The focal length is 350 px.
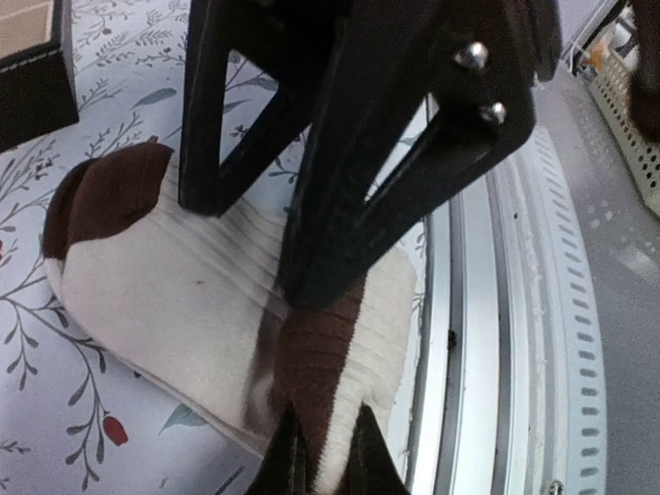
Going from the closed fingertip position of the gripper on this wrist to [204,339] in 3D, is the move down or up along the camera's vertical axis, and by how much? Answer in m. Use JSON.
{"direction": "up", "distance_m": 0.020}

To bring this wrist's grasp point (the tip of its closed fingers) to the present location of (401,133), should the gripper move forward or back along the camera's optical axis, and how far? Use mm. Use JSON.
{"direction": "back", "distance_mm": 34}

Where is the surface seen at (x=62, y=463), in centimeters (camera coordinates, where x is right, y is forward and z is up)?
(-8.7, 7.7, -7.3)

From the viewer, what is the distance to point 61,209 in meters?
0.10

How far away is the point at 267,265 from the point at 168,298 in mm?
36

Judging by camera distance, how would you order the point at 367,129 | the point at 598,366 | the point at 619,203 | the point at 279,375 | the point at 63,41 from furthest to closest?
the point at 619,203
the point at 598,366
the point at 63,41
the point at 279,375
the point at 367,129

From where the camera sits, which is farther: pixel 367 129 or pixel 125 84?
pixel 125 84

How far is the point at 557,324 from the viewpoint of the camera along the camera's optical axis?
159 mm

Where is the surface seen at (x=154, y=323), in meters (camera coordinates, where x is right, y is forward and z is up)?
(-0.057, 0.105, -0.027)

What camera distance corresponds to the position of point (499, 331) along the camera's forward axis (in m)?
0.15

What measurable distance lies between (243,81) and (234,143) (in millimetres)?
53

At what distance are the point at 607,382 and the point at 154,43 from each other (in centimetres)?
35.3

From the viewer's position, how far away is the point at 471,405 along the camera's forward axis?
12.7cm

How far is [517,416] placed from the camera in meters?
0.13

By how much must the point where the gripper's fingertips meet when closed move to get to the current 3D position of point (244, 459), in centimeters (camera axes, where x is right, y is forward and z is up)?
(-2.7, 0.4, -1.9)

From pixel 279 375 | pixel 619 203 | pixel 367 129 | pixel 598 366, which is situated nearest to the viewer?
pixel 367 129

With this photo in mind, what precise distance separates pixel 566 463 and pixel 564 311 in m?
0.08

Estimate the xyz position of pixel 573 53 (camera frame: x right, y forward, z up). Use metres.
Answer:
(0.423, 0.439, 0.324)

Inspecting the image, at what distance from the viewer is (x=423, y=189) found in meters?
0.08

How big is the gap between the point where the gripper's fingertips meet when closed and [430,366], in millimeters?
56

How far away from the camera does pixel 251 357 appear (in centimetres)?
10.9

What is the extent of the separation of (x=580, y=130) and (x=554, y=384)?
0.30m

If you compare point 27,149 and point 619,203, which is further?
point 619,203

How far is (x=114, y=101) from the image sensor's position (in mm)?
155

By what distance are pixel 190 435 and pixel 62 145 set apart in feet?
0.47

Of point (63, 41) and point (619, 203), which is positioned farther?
point (619, 203)

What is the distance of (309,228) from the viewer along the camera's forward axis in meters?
0.07
